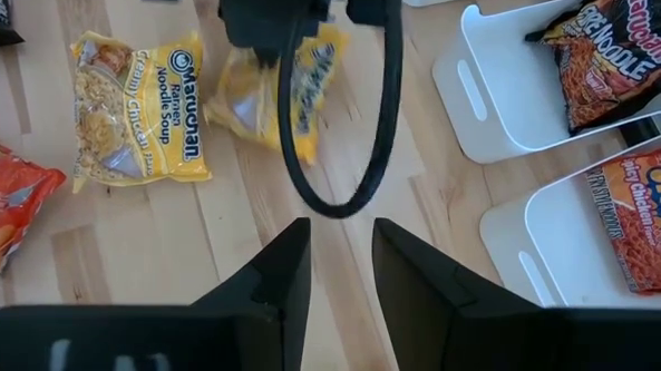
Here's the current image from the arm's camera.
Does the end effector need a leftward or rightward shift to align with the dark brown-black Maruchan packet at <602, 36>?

right

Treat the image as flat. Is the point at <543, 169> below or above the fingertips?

above

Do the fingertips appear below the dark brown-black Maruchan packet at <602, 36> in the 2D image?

yes

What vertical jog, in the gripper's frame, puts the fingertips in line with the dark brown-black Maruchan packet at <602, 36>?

up: 5.6 centimetres

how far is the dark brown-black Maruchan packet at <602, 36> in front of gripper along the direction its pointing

25.9 centimetres

